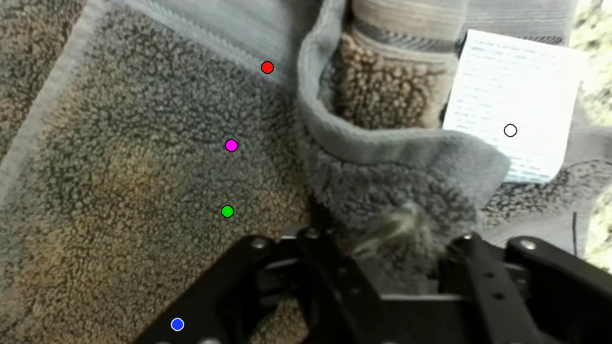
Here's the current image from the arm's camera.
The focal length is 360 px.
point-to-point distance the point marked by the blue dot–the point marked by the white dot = 15.6 cm.
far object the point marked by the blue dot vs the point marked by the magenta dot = The point marked by the magenta dot.
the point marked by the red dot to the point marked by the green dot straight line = 7.1 cm.
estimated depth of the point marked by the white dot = 16.3 cm.
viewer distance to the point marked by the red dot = 16.4 cm.
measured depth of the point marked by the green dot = 17.5 cm.
